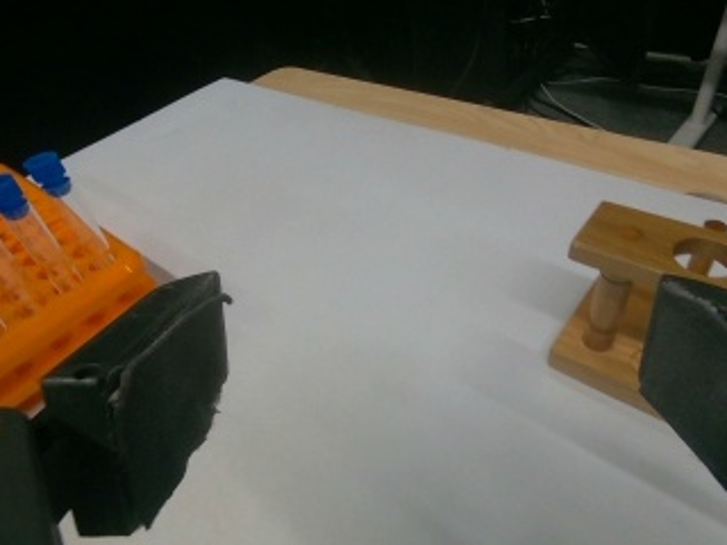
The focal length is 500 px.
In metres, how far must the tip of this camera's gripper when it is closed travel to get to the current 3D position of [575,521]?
0.15

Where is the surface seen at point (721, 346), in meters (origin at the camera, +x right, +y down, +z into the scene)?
(0.052, 0.011, 0.070)

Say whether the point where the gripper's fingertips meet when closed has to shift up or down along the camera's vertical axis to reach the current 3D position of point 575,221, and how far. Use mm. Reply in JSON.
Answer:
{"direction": "up", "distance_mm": 42}

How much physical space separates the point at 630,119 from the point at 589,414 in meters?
1.71

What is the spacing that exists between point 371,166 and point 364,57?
53.50 inches

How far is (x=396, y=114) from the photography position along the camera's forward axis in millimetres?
534

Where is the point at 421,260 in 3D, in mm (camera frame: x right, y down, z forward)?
(39, -8, 330)

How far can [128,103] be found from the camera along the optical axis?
3.713ft

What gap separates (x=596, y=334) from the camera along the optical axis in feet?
0.77

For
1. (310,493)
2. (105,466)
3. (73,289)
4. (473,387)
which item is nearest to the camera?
(105,466)

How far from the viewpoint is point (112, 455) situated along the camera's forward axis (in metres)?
0.06

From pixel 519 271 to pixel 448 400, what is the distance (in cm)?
10.3

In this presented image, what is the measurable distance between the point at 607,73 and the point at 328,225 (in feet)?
6.29

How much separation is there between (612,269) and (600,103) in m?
1.82

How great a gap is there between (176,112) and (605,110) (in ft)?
5.21

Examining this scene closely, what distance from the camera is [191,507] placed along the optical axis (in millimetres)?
232

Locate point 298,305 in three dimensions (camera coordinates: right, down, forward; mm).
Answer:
(-41, 21, 317)

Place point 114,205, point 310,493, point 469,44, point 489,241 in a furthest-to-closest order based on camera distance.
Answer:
point 469,44 → point 114,205 → point 489,241 → point 310,493

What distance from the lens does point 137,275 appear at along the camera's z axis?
30.2 cm

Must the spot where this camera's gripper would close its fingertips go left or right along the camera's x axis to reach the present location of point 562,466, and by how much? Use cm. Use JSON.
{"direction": "right", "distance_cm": 7.5}

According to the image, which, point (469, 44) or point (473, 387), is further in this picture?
point (469, 44)

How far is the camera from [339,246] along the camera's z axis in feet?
1.16

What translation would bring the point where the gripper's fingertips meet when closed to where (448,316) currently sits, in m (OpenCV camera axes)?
(0.037, 0.020, 0.178)

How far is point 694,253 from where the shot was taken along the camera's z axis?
0.19m

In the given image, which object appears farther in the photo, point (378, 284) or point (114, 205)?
point (114, 205)

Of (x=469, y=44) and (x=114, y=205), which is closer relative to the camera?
(x=114, y=205)

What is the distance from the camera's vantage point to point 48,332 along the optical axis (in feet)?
0.88
